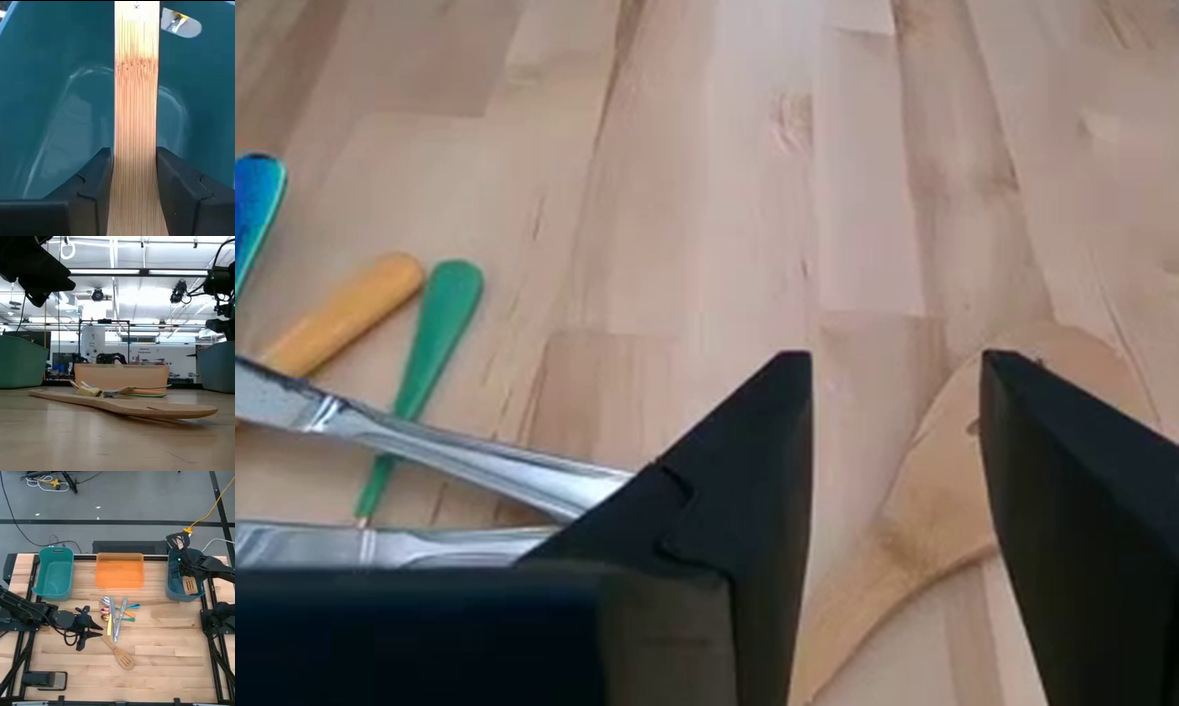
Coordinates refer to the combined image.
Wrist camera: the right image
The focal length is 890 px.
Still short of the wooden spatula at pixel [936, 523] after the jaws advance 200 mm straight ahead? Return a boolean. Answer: false
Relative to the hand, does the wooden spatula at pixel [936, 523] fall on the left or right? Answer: right
